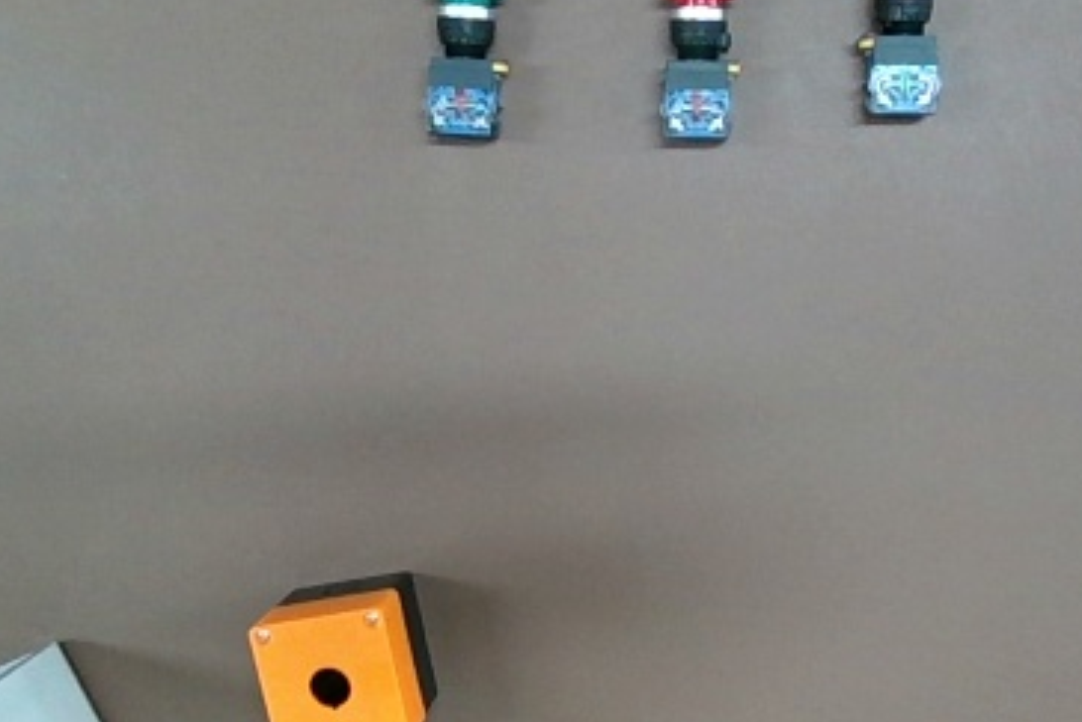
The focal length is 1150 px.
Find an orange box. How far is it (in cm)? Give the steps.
Pixel: (346, 672)
Opposite edges: (261, 686), (427, 653)
Apparent span = sqrt((427 - 261)^2 + (686 - 653)^2) = 169 px
Physical span ≈ 8.7 cm
Distance = focal length * physical span / apparent span = 1150 * 8.7 / 169 = 59.2 cm
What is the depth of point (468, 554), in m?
0.653
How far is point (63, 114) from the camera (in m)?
0.615
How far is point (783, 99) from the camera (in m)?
0.611
